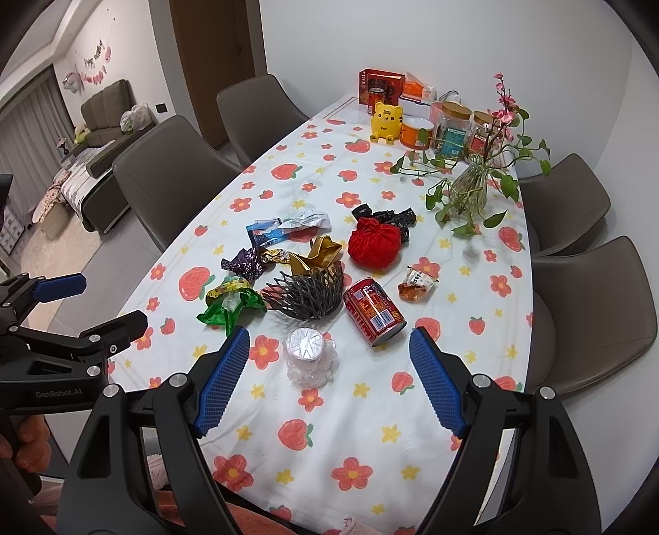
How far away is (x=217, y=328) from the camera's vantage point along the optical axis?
0.394 m

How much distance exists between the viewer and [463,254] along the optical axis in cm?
46.8

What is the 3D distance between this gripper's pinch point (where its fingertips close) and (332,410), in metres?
0.254

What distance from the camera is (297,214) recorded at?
1.764ft

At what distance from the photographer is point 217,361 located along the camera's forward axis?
0.309 feet

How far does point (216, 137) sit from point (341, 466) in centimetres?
265.4

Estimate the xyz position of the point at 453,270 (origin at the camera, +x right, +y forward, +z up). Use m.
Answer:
(0.238, 0.446, -0.010)

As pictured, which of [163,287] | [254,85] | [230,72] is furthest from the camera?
[230,72]

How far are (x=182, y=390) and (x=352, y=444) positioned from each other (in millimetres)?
307

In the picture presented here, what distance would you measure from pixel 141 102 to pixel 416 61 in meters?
2.417

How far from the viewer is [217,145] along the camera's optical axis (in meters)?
2.163

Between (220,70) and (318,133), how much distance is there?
1958mm

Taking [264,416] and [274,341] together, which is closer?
[264,416]

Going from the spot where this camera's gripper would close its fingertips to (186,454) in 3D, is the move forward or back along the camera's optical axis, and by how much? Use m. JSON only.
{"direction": "back", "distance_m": 0.080}

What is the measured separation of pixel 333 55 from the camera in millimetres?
863

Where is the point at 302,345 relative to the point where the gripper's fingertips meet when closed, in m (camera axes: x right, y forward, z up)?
(-0.035, 0.186, -0.066)

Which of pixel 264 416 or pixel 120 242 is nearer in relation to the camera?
pixel 264 416

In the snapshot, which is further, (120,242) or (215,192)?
(120,242)

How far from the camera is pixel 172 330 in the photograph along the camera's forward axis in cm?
38.8

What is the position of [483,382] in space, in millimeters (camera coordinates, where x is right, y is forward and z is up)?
(59, 77, -45)

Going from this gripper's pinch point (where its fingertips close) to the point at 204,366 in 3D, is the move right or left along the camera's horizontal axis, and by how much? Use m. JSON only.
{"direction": "left", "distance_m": 0.053}

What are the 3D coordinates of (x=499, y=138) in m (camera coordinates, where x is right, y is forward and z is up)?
(0.367, 0.405, 0.274)

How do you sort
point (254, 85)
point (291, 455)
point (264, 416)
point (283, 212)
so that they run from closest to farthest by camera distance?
point (291, 455), point (264, 416), point (283, 212), point (254, 85)

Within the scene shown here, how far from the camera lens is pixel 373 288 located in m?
0.362

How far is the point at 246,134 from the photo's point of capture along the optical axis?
1.023 meters

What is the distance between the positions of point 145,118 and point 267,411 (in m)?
2.580

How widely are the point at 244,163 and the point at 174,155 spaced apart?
32.5cm
